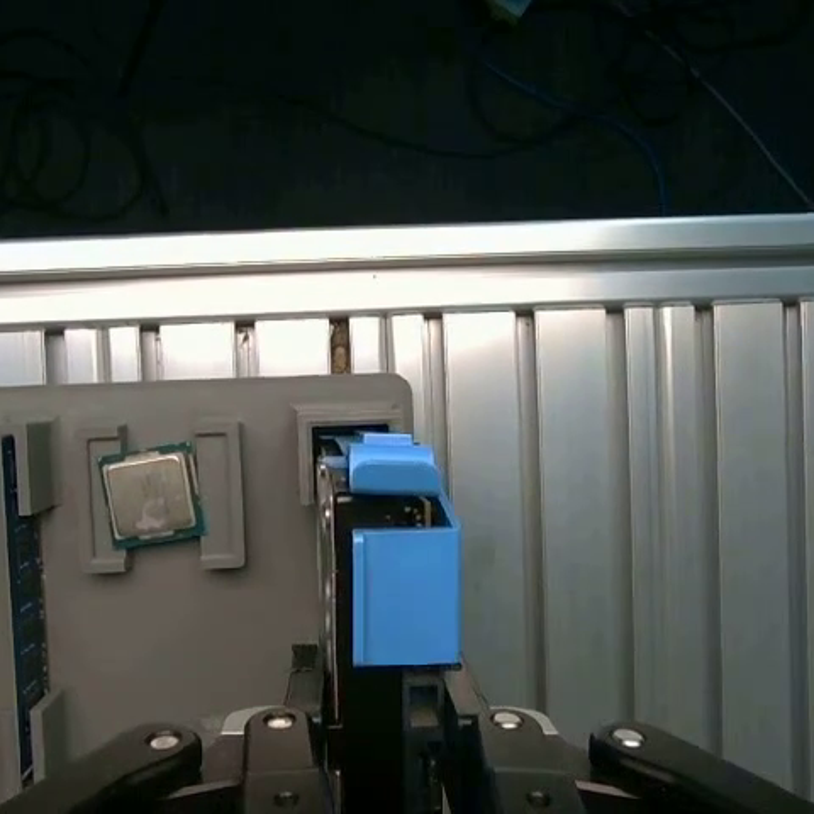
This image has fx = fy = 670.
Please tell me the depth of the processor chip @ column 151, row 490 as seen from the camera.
approx. 10.4in
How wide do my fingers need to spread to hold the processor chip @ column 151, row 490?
approx. 1.4in
